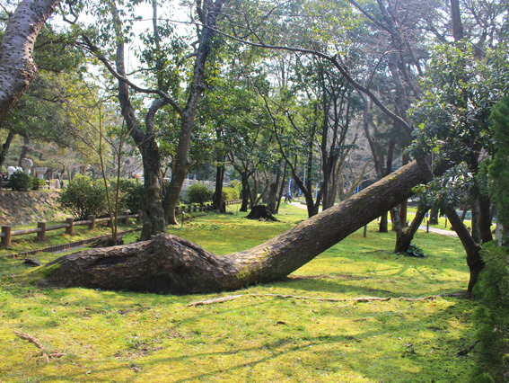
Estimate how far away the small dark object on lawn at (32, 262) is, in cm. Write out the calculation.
Edge pixels: (24, 260), (41, 264)
True size ≈ 30.0 cm
Size in pixels = √((41 - 24)² + (264 - 260)²) = 17 px
Focal length ≈ 380 px
Depth = focal length × true size / size in pixels = 380 × 30.0 / 17 = 670.6 cm
